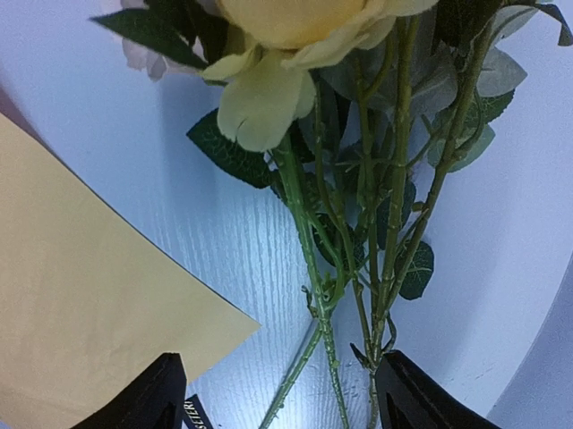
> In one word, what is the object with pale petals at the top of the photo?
Flower
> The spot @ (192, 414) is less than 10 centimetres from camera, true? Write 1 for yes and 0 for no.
0
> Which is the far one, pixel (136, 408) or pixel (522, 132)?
pixel (522, 132)
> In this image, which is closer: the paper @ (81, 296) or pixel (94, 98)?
pixel (94, 98)
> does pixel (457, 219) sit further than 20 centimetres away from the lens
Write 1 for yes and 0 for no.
0
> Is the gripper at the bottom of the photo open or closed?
The gripper is open.
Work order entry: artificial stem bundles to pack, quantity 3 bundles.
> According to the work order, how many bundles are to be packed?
The work order calls for 3 bundles.
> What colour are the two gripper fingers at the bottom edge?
They are black.
